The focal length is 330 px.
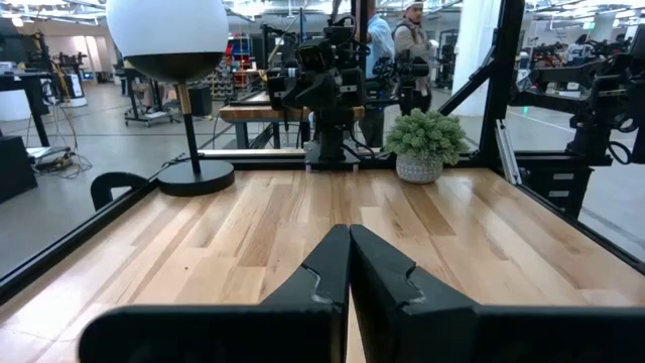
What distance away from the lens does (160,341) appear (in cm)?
3.5

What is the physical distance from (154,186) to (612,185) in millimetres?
3791

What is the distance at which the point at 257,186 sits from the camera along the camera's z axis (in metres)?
0.686

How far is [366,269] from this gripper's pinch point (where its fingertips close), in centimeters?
2.9

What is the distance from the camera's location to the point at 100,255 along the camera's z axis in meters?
0.449

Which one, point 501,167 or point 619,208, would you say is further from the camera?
point 619,208

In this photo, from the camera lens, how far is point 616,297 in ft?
1.158

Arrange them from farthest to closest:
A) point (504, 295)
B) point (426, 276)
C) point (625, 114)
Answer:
point (625, 114) > point (504, 295) > point (426, 276)

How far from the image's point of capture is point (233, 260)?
1.424 feet

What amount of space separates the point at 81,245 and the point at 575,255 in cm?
69.3

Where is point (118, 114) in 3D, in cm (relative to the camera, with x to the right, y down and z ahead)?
(-341.2, -115.4, 535.2)

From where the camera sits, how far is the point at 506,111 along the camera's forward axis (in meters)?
0.719

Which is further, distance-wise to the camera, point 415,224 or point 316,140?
point 316,140

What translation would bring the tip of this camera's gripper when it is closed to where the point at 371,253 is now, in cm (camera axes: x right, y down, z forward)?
(0.2, -0.2, -2.8)

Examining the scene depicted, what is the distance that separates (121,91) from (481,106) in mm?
6529

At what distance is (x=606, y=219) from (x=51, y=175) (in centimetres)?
508.0

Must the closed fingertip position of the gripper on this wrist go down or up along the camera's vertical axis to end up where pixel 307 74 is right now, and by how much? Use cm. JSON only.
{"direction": "up", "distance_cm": 22.6}

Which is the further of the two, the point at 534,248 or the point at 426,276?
the point at 534,248

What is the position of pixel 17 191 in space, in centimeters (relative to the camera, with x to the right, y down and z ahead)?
(-278.8, 6.2, 293.1)

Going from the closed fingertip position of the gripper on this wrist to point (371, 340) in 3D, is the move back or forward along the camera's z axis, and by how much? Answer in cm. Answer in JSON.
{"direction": "back", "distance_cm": 3.0}

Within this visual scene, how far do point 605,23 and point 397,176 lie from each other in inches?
192.43

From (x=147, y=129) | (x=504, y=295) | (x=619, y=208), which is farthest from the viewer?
(x=147, y=129)

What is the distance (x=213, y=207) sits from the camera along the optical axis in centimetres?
59.2

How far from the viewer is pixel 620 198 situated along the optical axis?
2.711 m

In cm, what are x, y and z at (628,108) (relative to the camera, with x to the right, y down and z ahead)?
(63.6, -15.9, 67.6)

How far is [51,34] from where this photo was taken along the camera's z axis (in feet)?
14.577

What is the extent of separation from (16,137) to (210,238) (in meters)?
3.628
